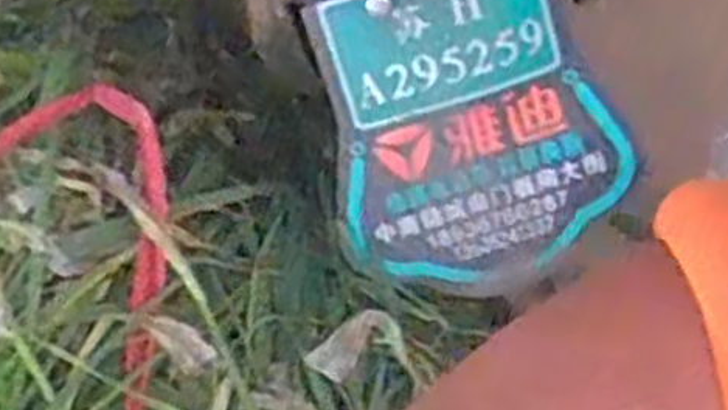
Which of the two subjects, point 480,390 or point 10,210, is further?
point 10,210

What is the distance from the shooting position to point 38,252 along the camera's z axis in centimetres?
74.7

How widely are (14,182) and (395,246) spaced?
0.266 m

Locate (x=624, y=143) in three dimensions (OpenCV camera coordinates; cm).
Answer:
(17.7, -4.1, 79.1)

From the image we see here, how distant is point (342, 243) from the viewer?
0.851m

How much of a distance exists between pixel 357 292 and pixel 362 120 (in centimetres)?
12.6

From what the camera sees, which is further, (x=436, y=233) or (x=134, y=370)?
(x=436, y=233)

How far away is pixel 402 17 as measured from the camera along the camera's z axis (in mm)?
787

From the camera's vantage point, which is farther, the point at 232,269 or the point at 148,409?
the point at 232,269

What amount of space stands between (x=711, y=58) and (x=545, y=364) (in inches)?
32.91

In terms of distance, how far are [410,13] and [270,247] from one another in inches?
7.71

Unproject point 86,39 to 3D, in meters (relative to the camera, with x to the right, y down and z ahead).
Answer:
(-0.275, -0.163, 1.175)

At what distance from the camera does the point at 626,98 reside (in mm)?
1131

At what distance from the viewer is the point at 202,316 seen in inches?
30.66

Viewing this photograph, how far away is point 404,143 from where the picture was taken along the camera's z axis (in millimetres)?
833

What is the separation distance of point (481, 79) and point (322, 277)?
0.600ft

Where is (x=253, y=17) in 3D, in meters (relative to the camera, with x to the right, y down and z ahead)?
(-0.088, -0.149, 0.947)

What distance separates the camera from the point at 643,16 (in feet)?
3.305

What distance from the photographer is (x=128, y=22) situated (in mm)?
1147

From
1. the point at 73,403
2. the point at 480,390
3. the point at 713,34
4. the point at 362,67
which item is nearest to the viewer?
the point at 480,390

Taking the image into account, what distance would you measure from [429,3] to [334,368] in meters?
0.263

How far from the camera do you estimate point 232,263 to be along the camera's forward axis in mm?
839

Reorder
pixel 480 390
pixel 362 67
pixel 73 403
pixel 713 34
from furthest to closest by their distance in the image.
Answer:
pixel 713 34, pixel 362 67, pixel 73 403, pixel 480 390
